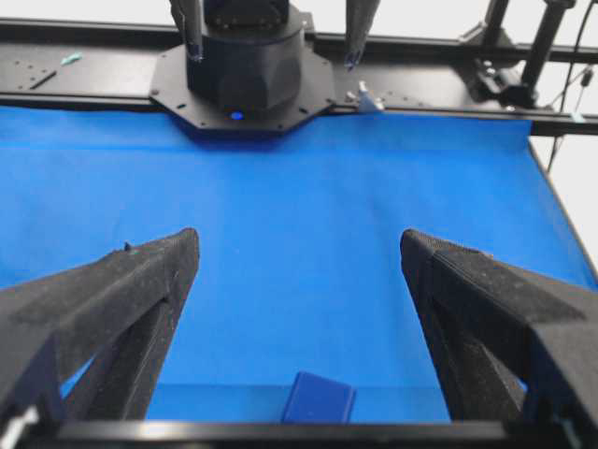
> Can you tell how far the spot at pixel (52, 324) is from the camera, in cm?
9.3 cm
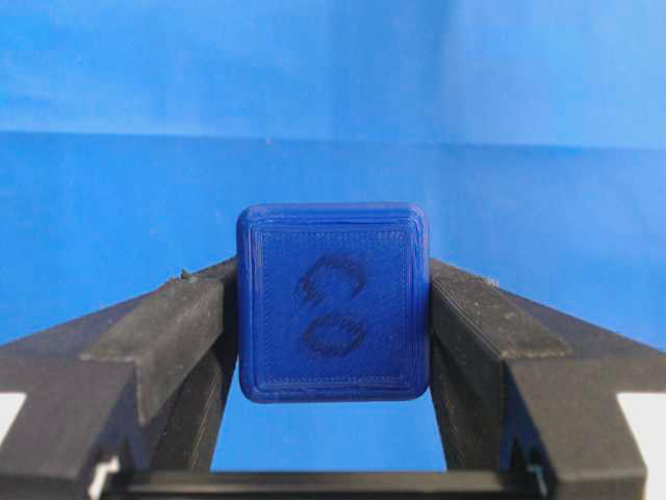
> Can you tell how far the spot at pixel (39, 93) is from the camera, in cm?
34.1 cm
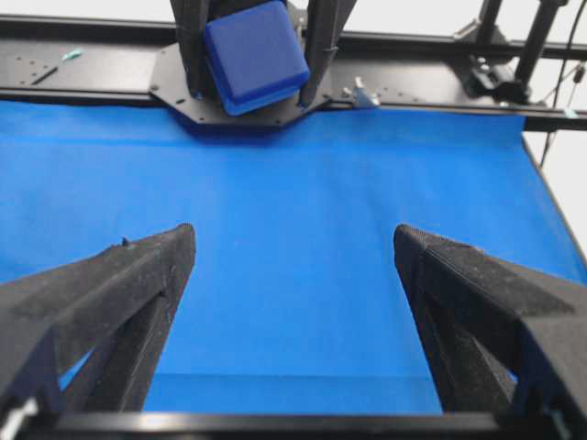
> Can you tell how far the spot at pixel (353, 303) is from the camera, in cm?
47.0 cm
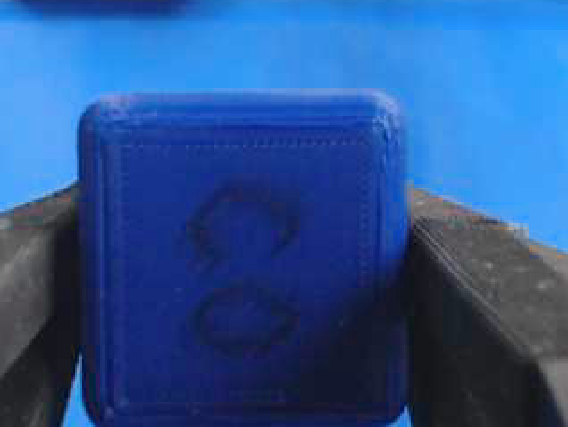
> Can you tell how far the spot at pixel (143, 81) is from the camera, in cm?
54.6 cm
